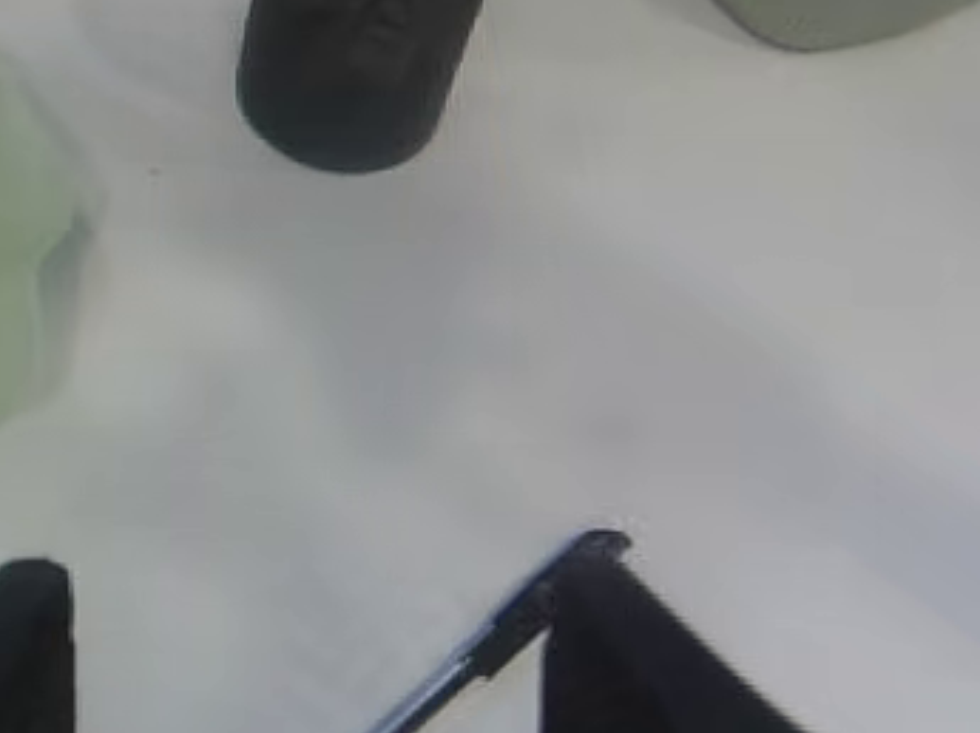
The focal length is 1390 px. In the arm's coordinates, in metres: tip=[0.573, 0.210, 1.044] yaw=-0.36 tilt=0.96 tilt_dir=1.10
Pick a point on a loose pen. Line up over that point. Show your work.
Loose pen: pixel (427, 708)
Spot straight below the gripper: below the image
Offset right in the image ≈ 0.081 m
Offset up in the image ≈ 0.082 m
Image right, in the arm's axes = (cos(yaw), sin(yaw)) = (cos(-0.36), sin(-0.36)) = (0.936, -0.352)
Image up, in the arm's axes = (-sin(yaw), cos(yaw)) = (0.352, 0.936)
Move = offset right × image right + offset up × image up = 0.081 × (0.936, -0.352) + 0.082 × (0.352, 0.936) = (0.105, 0.048) m
Target = tip + move = (0.573, 0.210) + (0.105, 0.048) = (0.678, 0.258) m
Length of the move = √(0.105² + 0.048²) = 0.115 m
Lined up to begin with (within 0.02 m)? 0.115 ≥ 0.02, so no
